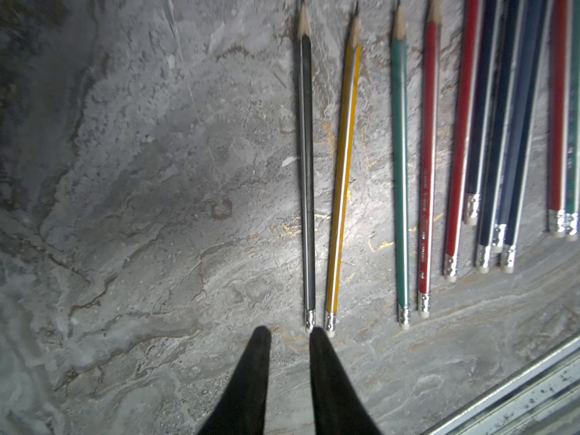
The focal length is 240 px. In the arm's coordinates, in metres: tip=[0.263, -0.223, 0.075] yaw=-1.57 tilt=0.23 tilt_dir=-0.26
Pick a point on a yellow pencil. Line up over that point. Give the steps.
Yellow pencil: pixel (353, 41)
Spot straight below the gripper: (286, 261)
Error right in the picture ≈ 0.036 m
Error up in the picture ≈ 0.118 m
Picture right, in the arm's axes = (cos(yaw), sin(yaw)) = (cos(-1.57), sin(-1.57)) = (0.001, -1.000)
Picture up, in the arm's axes = (-sin(yaw), cos(yaw)) = (1.000, 0.001)
Move = error right × picture right + error up × picture up = 0.036 × (0.001, -1.000) + 0.118 × (1.000, 0.001) = (0.118, -0.036) m
New position = tip + move = (0.263, -0.223) + (0.118, -0.036) = (0.381, -0.259) m
Distance to move = √(0.118² + (-0.036)²) = 0.123 m
Already lined up (within 0.02 m)? 0.123 ≥ 0.02, so no
